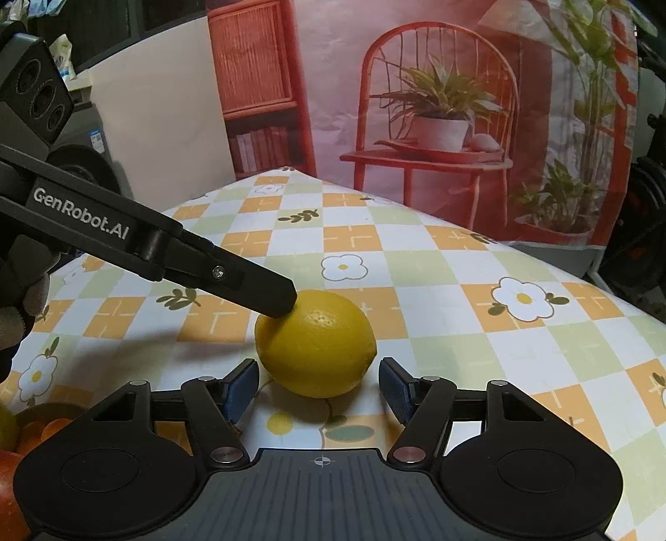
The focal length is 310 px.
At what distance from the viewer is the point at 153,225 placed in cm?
8.0

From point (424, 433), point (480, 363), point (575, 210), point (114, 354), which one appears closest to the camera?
point (424, 433)

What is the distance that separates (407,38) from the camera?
0.50 m

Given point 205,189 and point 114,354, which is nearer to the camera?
point 114,354

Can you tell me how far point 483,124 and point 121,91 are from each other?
4.022 feet

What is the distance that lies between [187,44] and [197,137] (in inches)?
14.22

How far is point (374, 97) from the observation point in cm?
60.5

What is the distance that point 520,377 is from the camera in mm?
157

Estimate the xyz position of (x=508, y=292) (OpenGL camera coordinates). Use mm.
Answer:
(155, -1, -220)

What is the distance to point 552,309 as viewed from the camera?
7.78 inches

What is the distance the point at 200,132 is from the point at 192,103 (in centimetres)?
11.6

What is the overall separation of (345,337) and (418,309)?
11.1 centimetres

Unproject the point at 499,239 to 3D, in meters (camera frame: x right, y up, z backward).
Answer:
(0.531, 0.151, -0.798)

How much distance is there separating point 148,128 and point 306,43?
72.8cm

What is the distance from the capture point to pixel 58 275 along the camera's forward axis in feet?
1.05

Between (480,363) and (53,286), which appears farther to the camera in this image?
(53,286)

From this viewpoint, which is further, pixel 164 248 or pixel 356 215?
pixel 356 215

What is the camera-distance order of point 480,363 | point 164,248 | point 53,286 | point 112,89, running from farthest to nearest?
point 112,89, point 53,286, point 480,363, point 164,248

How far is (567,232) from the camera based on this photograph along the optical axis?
2.437 feet

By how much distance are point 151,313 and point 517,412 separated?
26.3cm

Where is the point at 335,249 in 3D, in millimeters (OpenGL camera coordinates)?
(16, 39, -291)

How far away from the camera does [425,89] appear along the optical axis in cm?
57.7

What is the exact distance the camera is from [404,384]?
0.10 meters
